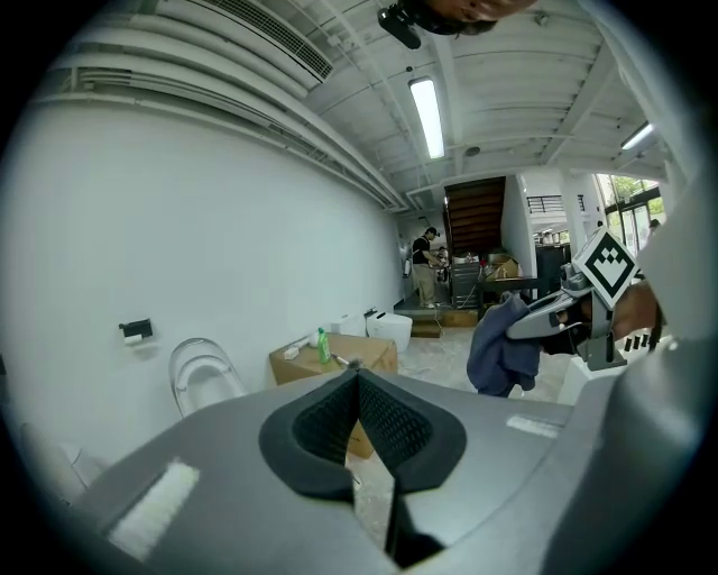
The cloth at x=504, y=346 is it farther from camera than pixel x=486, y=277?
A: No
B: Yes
A
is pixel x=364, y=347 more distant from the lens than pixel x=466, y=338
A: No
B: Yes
A
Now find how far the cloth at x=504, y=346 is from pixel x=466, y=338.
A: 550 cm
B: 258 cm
B
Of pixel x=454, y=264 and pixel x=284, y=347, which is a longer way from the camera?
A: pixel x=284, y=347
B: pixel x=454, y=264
B
